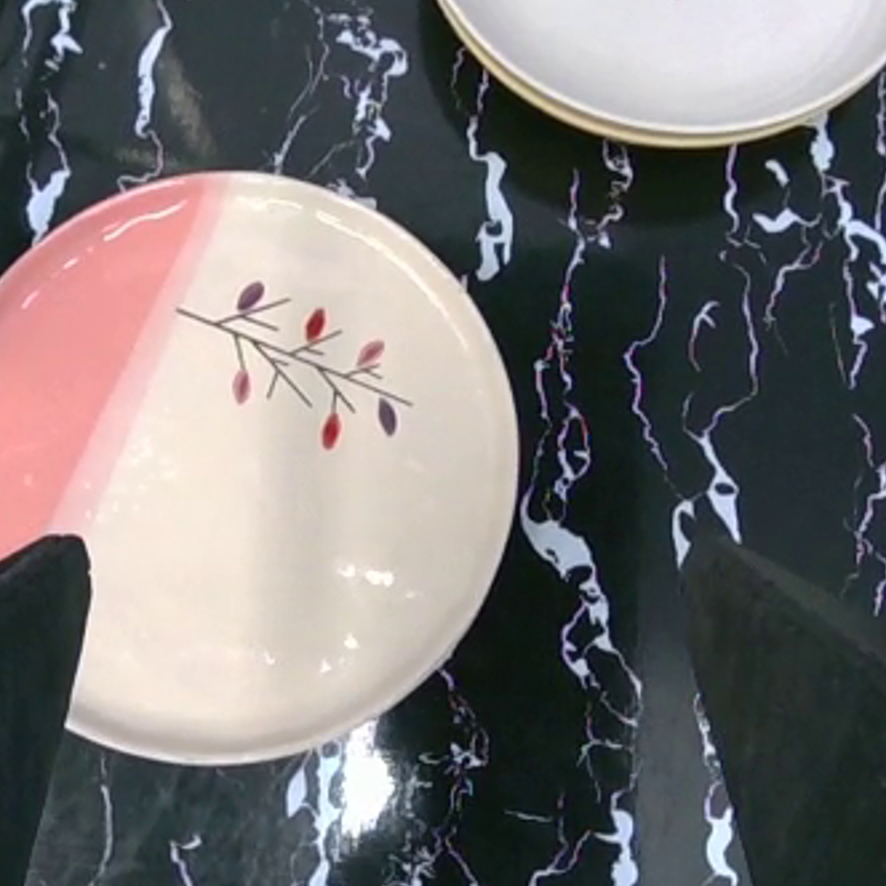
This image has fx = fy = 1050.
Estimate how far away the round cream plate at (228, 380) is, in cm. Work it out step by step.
Actual span ~ 21.0 cm
Edges: (39, 247), (418, 681)
Span in pixels = sqrt((418 - 39)**2 + (681 - 247)**2) = 576 px
Distance = focal length * actual span / span in pixels = 1050 * 21.0 / 576 = 38.3 cm
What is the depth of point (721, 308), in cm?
39.5
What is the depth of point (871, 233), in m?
0.399
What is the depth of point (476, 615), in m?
0.377
